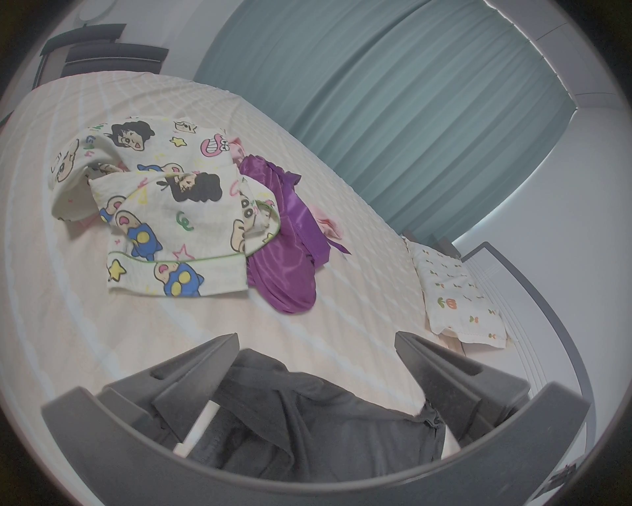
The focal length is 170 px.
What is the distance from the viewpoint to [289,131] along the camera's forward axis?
3.916 ft

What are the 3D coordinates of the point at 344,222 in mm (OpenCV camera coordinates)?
(90, -98, 527)

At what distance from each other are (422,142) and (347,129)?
57.3 cm

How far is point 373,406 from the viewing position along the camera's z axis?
0.571 ft

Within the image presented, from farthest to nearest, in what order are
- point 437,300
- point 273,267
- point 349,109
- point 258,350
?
point 349,109, point 437,300, point 273,267, point 258,350

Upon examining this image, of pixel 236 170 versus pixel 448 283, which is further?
pixel 448 283

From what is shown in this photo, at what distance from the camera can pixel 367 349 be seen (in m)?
0.255

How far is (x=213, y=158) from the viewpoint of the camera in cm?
19.7

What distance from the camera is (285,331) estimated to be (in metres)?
0.193

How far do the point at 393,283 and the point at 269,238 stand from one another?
1.394 ft

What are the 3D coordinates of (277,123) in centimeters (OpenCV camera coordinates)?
(-31.2, -107.8, 118.7)

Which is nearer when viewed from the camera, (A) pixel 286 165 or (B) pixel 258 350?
(B) pixel 258 350

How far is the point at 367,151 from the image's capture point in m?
1.146

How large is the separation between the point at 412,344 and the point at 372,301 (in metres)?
0.296

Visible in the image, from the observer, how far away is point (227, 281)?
6.37 inches

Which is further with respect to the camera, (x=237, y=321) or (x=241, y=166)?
(x=241, y=166)

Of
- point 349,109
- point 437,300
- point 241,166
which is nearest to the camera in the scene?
point 241,166

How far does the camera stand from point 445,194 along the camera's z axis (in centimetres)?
108.9

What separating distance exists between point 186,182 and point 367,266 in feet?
1.373

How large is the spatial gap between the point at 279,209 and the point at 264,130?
65.1cm

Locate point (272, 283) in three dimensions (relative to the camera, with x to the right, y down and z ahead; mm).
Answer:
(-49, 35, 191)

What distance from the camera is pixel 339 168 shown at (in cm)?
127.7

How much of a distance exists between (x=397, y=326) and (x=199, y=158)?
489 millimetres
